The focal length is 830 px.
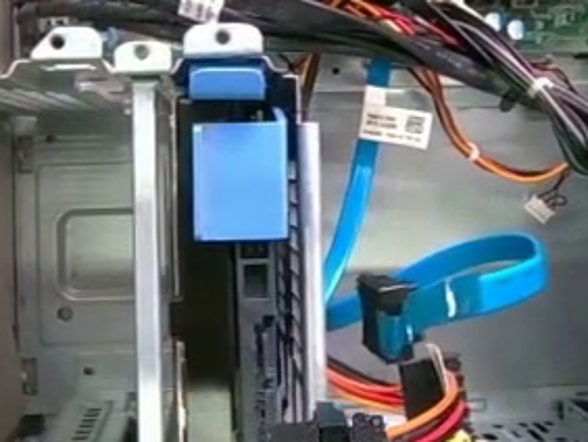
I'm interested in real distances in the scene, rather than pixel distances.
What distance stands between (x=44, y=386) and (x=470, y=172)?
193mm

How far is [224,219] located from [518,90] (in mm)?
132

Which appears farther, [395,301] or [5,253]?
[5,253]

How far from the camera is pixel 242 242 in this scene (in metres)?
0.189

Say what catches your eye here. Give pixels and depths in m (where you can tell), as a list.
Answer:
- disk (238, 172): 0.183 m
- red-and-yellow power wires (455, 420)
- blue data cable (463, 282)

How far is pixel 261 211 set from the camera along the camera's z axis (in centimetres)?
18.5

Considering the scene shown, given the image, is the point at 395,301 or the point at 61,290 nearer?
the point at 395,301

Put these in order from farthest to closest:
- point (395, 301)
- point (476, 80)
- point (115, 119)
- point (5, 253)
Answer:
1. point (115, 119)
2. point (5, 253)
3. point (476, 80)
4. point (395, 301)

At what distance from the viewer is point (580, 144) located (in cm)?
26.5

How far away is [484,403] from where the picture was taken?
0.356 metres

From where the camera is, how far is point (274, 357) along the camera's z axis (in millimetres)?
193

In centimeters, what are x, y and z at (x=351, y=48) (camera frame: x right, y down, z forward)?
(1.8, -5.5, 25.9)

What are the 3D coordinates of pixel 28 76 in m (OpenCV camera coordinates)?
(-0.062, -0.034, 0.191)

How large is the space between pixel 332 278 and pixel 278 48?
0.077 metres

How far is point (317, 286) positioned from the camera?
0.650 ft

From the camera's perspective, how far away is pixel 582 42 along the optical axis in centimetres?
33.3

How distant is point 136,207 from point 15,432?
0.498ft

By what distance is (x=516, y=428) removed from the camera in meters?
0.341
